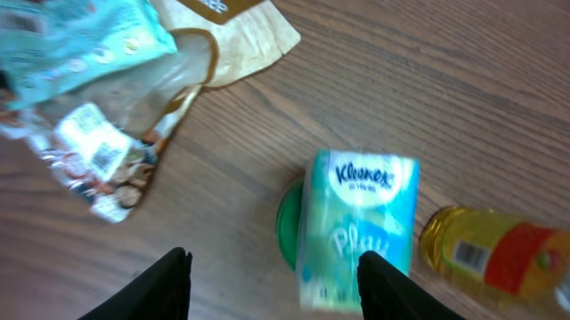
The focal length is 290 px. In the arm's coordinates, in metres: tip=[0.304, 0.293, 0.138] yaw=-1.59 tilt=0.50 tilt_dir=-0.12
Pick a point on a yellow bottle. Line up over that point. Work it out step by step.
Yellow bottle: pixel (497, 254)
Spot straight below the gripper: (273, 211)
Gap right in the picture ≈ 0.128 m
Gap up in the picture ≈ -0.015 m
Picture right, in the arm's axes = (cos(yaw), sin(yaw)) = (cos(-1.59), sin(-1.59)) = (-0.019, -1.000)
Picture up, in the arm's axes = (-sin(yaw), cos(yaw)) = (1.000, -0.019)
Move = gap right × picture right + gap up × picture up = 0.128 × (-0.019, -1.000) + (-0.015) × (1.000, -0.019) = (-0.017, -0.128) m
New position = tip + move = (0.304, 0.293) + (-0.017, -0.128) = (0.287, 0.165) m
Distance to move = √((-0.017)² + (-0.128)²) = 0.129 m
Lined up already (within 0.02 m)? 0.129 ≥ 0.02, so no
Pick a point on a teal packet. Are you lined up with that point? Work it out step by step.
Teal packet: pixel (361, 185)
Spot straight below the gripper: (273, 211)
Gap right in the picture ≈ 0.040 m
Gap up in the picture ≈ 0.026 m
Picture right, in the arm's axes = (cos(yaw), sin(yaw)) = (cos(-1.59), sin(-1.59)) = (-0.019, -1.000)
Picture up, in the arm's axes = (-sin(yaw), cos(yaw)) = (1.000, -0.019)
Move = gap right × picture right + gap up × picture up = 0.040 × (-0.019, -1.000) + 0.026 × (1.000, -0.019) = (0.025, -0.040) m
New position = tip + move = (0.304, 0.293) + (0.025, -0.040) = (0.329, 0.253) m
Distance to move = √(0.025² + (-0.040)²) = 0.047 m
Lined up (within 0.02 m)? 0.047 ≥ 0.02, so no
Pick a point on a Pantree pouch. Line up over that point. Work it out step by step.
Pantree pouch: pixel (98, 132)
Spot straight below the gripper: (273, 211)
Gap right in the picture ≈ -0.124 m
Gap up in the picture ≈ 0.060 m
Picture right, in the arm's axes = (cos(yaw), sin(yaw)) = (cos(-1.59), sin(-1.59)) = (-0.019, -1.000)
Picture up, in the arm's axes = (-sin(yaw), cos(yaw)) = (1.000, -0.019)
Move = gap right × picture right + gap up × picture up = -0.124 × (-0.019, -1.000) + 0.060 × (1.000, -0.019) = (0.062, 0.123) m
New position = tip + move = (0.304, 0.293) + (0.062, 0.123) = (0.366, 0.416) m
Distance to move = √(0.062² + 0.123²) = 0.138 m
Lined up already (within 0.02 m)? 0.138 ≥ 0.02, so no
